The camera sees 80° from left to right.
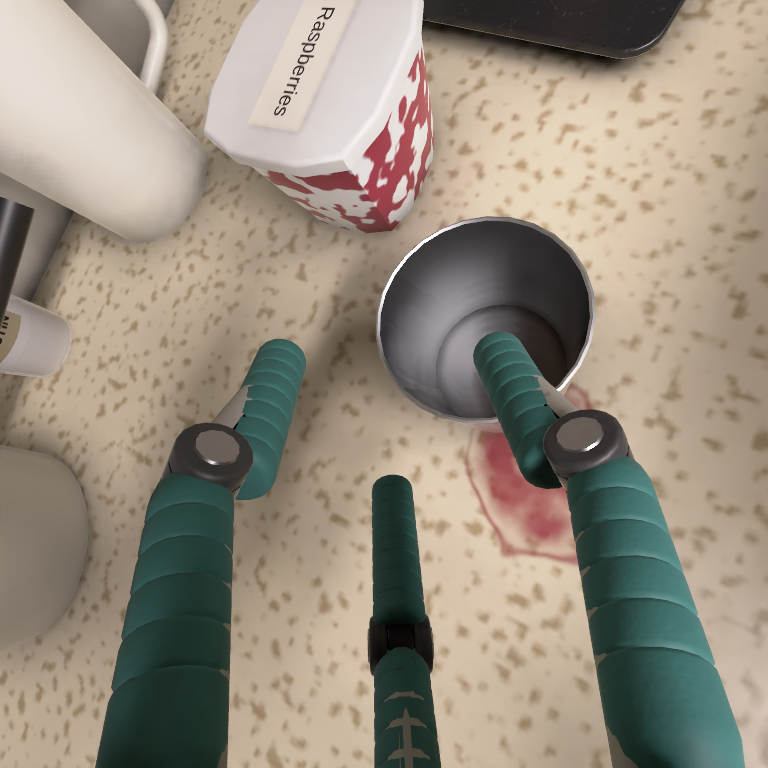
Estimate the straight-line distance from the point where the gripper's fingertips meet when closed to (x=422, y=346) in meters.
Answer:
0.134

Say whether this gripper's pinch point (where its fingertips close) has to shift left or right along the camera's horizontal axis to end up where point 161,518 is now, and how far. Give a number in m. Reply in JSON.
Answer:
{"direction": "left", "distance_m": 0.036}

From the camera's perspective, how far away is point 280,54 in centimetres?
25.0

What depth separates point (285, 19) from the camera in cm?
25.4

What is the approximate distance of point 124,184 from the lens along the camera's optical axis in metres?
0.333

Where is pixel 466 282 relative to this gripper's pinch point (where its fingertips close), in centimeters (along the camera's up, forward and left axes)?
(6.7, 11.8, -4.3)

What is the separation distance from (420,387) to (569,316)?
3.18 inches

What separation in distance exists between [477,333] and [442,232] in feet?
0.296

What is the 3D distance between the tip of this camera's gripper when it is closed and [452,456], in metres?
0.150

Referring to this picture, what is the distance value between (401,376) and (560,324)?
0.100m

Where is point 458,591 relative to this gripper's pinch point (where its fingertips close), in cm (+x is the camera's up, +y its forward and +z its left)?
(-10.4, 12.5, -3.9)

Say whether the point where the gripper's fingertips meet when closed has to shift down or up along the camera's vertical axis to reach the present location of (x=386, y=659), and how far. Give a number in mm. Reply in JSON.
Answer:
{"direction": "down", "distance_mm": 55}

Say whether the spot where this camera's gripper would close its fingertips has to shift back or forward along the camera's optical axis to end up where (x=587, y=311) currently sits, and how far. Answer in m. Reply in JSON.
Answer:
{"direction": "forward", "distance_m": 0.050}

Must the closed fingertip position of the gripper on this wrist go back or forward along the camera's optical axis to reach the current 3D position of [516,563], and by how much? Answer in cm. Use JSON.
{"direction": "forward", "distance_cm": 11.8}

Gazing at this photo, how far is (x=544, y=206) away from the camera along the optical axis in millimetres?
282

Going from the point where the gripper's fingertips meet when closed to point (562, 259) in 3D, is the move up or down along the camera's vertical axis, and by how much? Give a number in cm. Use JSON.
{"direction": "up", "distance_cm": 6.4}

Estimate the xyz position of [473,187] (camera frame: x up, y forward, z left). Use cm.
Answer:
(13.0, 30.1, -5.9)

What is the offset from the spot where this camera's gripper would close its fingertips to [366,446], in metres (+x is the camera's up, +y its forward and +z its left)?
(-0.028, 0.161, 0.013)

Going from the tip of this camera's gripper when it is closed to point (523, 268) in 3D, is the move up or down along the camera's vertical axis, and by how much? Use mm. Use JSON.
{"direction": "up", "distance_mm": 69}

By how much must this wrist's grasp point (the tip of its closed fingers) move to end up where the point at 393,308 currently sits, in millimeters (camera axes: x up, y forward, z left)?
(48, 86, -2)
